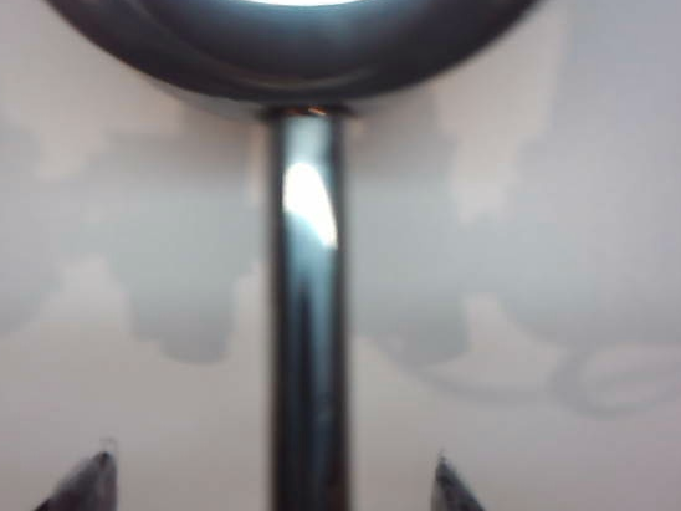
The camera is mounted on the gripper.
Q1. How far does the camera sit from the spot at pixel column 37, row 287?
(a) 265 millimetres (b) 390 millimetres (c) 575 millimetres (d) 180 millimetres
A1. (d) 180 millimetres

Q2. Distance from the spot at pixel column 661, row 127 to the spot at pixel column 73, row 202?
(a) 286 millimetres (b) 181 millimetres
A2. (b) 181 millimetres

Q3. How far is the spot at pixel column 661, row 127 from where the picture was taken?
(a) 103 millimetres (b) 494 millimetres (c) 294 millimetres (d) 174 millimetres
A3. (d) 174 millimetres

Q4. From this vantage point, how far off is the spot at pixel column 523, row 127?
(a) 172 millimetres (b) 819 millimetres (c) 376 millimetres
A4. (a) 172 millimetres

